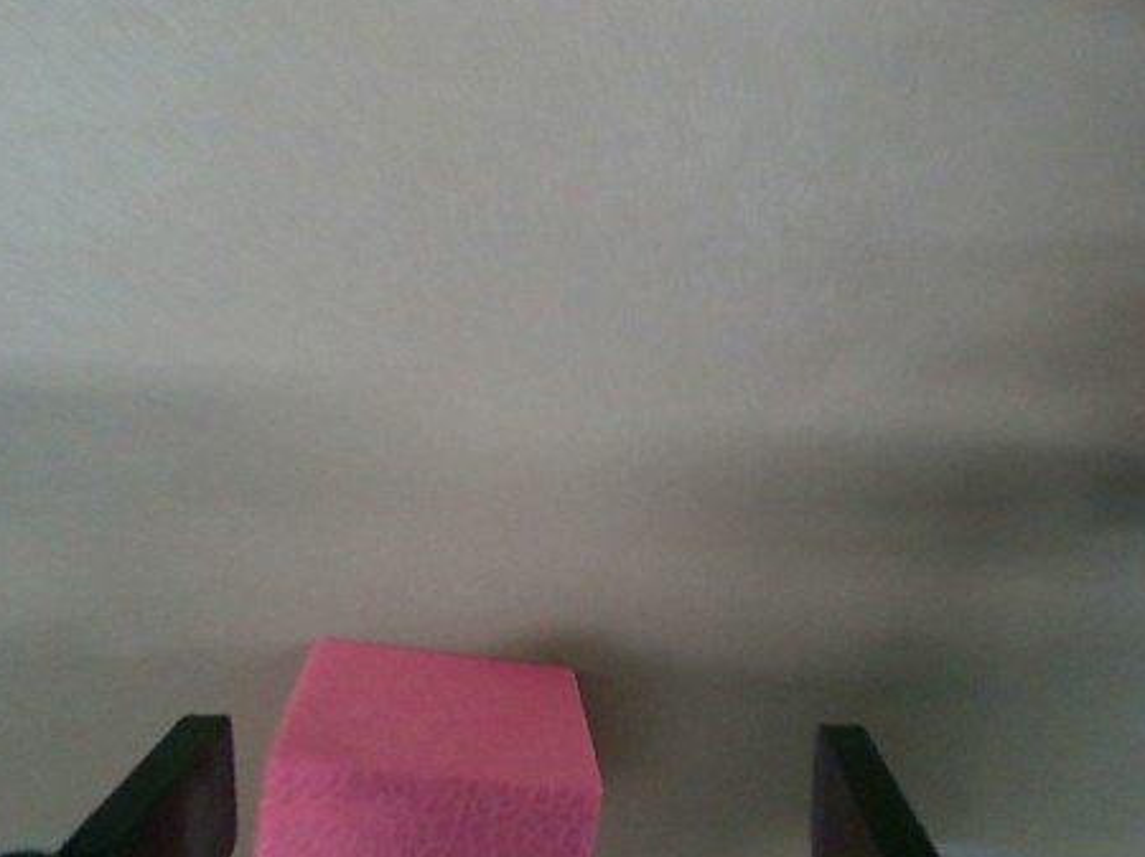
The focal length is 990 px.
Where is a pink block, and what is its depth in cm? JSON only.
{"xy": [431, 781], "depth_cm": 16.5}
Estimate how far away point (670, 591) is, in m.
0.228
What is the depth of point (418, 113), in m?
0.213
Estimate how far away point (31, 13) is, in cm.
20.4
